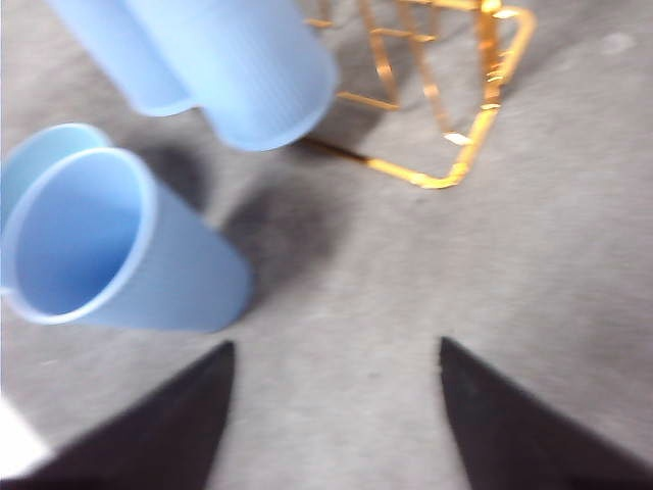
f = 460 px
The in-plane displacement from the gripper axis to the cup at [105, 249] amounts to 13 centimetres left and 3 centimetres down.
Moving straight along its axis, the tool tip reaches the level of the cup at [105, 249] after 14 centimetres.
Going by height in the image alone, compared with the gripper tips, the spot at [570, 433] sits lower.
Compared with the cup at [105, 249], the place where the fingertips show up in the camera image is lower.
